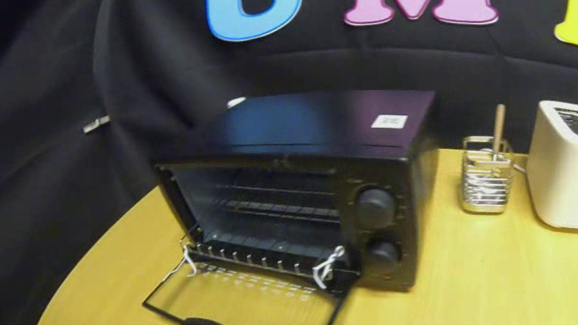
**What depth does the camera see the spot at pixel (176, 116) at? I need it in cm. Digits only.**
99.5

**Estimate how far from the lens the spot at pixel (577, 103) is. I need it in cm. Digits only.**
56.0

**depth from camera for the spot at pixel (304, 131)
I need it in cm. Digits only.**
33.0

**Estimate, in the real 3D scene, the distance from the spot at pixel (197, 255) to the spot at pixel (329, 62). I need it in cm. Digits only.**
59.8

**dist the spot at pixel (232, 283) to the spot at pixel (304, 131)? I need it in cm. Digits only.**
25.2

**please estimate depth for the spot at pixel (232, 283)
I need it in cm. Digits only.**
40.8

